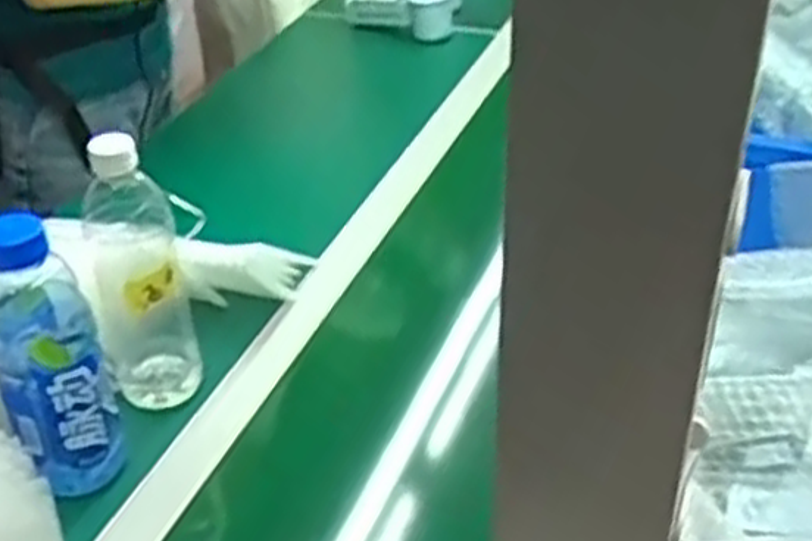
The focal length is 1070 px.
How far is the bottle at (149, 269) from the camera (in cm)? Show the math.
Edges: (110, 131), (165, 410)
Physical span ~ 21.5 cm
Span in the image = sqrt((165 - 110)**2 + (410 - 131)**2) = 284 px
Depth = focal length * physical span / span in the image = 1070 * 21.5 / 284 = 81.0 cm
